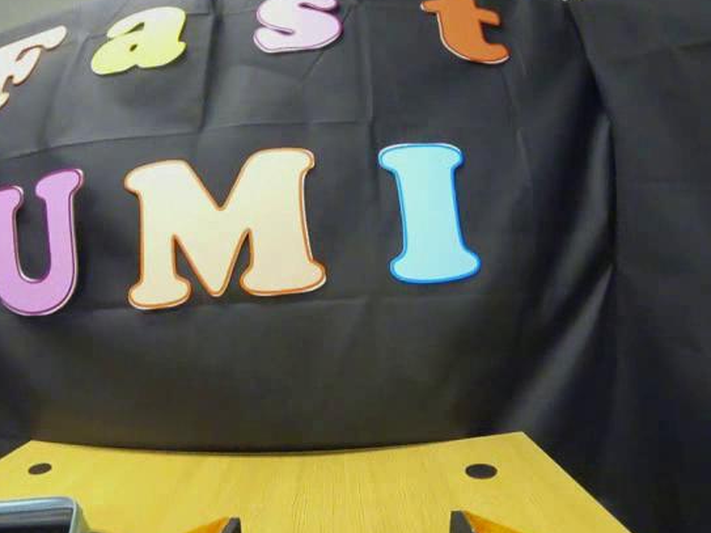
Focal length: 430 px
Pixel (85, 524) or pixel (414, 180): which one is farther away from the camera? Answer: Pixel (414, 180).
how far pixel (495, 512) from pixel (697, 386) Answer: Approximately 19.5 in.
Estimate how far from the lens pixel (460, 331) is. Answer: Approximately 29.8 in.
